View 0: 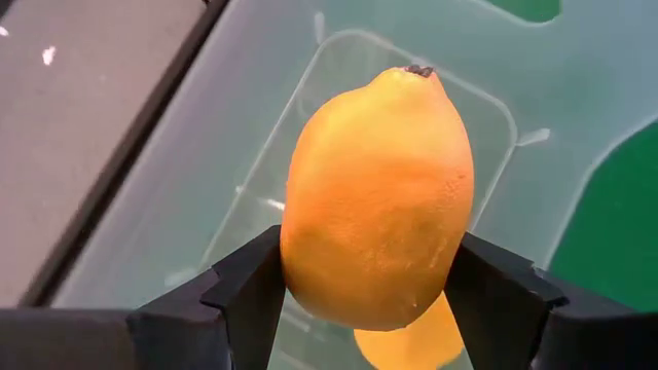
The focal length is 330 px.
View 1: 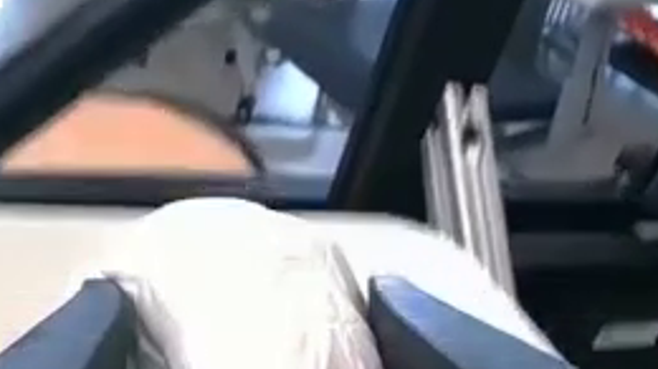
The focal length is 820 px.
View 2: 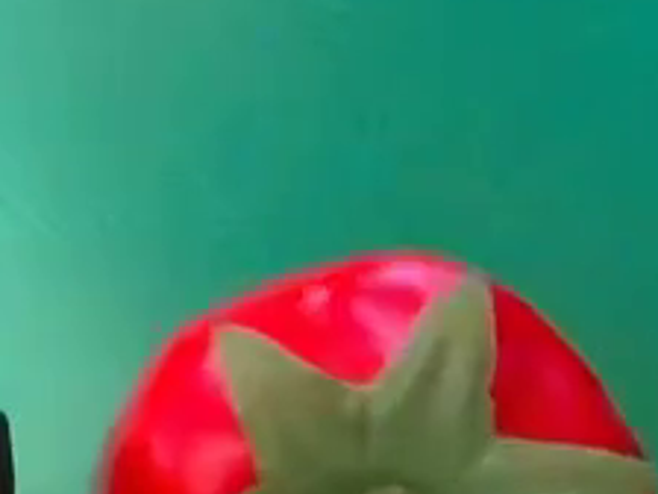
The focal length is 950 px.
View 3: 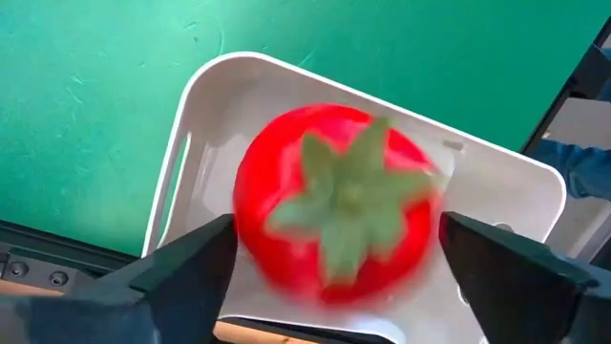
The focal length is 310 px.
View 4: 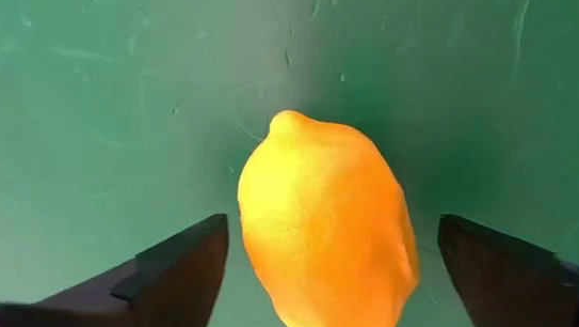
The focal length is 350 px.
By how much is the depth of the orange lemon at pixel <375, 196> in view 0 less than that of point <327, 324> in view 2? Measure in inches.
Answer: 0.9
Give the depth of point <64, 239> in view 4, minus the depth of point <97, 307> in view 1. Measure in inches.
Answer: 2.1
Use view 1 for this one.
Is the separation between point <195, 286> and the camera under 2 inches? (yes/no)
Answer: No.
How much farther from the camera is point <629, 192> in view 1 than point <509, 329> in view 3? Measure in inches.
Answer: 17.9
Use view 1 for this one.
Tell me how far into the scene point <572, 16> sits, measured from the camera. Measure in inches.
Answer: 76.9
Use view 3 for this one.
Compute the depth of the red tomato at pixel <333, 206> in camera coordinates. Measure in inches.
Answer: 4.2
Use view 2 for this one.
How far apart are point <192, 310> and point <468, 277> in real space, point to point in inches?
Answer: 2.8
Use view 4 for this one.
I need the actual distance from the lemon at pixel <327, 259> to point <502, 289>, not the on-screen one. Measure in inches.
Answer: 1.7
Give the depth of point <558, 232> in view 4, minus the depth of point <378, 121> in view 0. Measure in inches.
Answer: 1.7
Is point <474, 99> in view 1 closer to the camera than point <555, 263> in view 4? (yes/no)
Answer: No.
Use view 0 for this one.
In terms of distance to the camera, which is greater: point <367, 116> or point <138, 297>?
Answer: point <138, 297>
